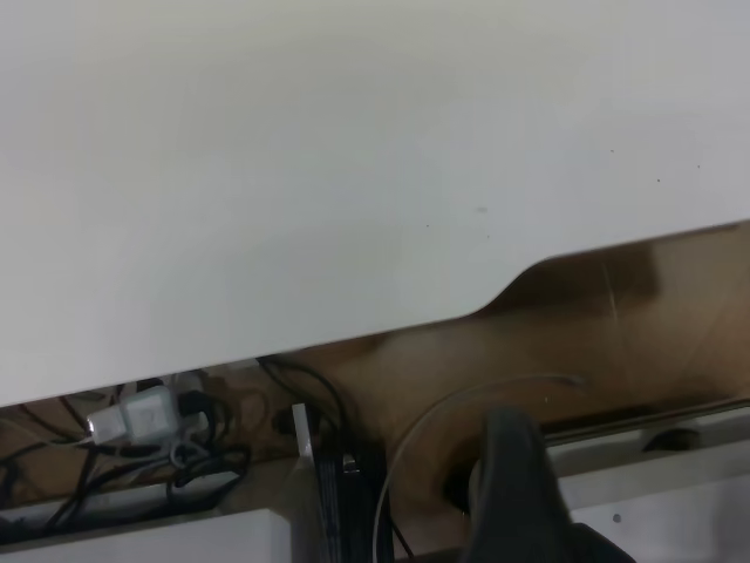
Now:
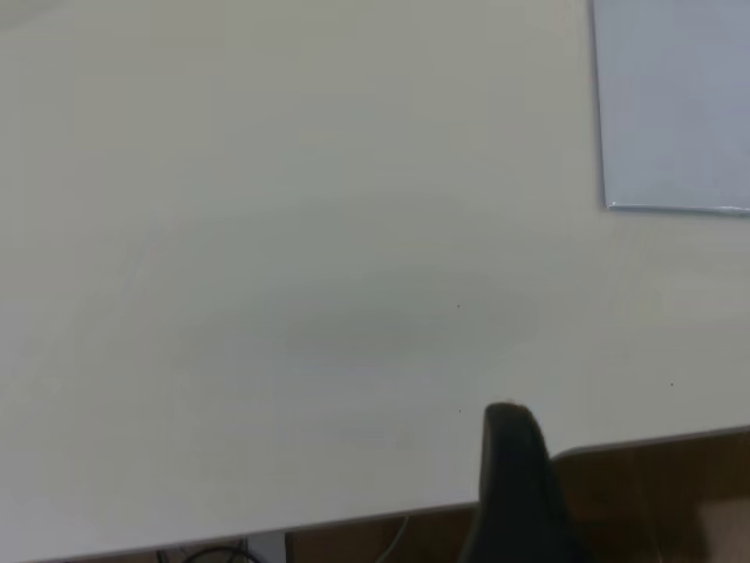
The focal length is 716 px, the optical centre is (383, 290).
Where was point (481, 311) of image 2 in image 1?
[449, 105]
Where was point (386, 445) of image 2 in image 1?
[349, 266]
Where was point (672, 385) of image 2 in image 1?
[658, 181]
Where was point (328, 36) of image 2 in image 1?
out of view
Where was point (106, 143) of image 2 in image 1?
out of view
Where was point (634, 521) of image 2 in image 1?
[590, 264]
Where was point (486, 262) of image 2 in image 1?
[455, 41]
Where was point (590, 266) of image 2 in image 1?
[576, 41]
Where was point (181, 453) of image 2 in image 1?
[125, 287]
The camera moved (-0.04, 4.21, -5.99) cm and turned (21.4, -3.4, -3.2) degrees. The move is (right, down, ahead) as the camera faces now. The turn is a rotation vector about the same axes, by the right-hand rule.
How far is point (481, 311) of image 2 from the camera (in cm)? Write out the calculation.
Match in image 1: (449, 105)
Lens distortion: small
With the camera's turn undone = (449, 105) rotated by (-21.4, 3.4, 3.2) degrees = (493, 382)
Disparity in y = 382 − 311 = 71 px
Pixels from centre = 382 − 290 = 92 px
Depth = (focal length × move down − pixels from centre × move ahead) / disparity = (716 × 4.21 − 92 × (-5.99)) / 71 = (3014.36 − (-551.08)) / 71 = 3565.44 / 71 = 50.2 cm
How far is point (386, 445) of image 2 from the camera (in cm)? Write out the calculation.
Match in image 1: (349, 266)
Lens distortion: small
With the camera's turn undone = (349, 266) rotated by (-21.4, 3.4, 3.2) degrees = (385, 542)
Disparity in y = 542 − 445 = 97 px
Pixels from centre = 542 − 290 = 252 px
Depth = (focal length × move down − pixels from centre × move ahead) / disparity = (716 × 4.21 − 252 × (-5.99)) / 97 = (3014.36 − (-1509.48)) / 97 = 4523.84 / 97 = 46.6 cm
